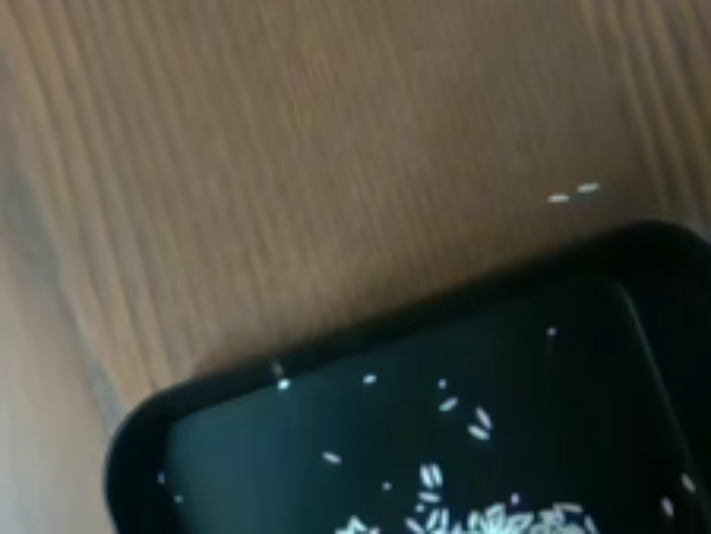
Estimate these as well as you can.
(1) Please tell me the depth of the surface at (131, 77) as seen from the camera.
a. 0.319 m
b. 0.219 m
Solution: a. 0.319 m
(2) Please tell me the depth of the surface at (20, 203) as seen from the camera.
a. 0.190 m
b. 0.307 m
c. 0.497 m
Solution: b. 0.307 m
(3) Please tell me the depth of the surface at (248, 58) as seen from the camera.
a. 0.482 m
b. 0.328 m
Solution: b. 0.328 m
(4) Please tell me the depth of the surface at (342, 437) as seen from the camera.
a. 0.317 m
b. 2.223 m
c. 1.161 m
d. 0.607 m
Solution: a. 0.317 m
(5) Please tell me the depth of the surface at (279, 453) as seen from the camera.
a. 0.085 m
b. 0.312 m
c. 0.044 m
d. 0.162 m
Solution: b. 0.312 m
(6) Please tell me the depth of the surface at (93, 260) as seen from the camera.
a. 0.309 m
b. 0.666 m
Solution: a. 0.309 m
